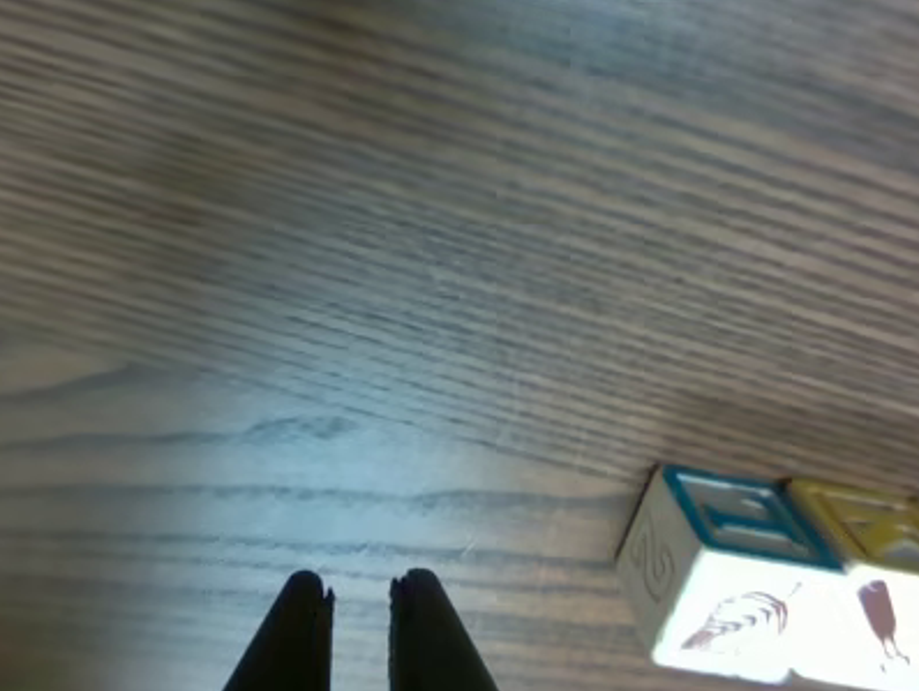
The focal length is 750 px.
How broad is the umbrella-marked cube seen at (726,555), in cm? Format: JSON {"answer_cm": 4.1}
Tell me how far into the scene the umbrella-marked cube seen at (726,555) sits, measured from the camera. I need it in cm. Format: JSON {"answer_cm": 14.3}
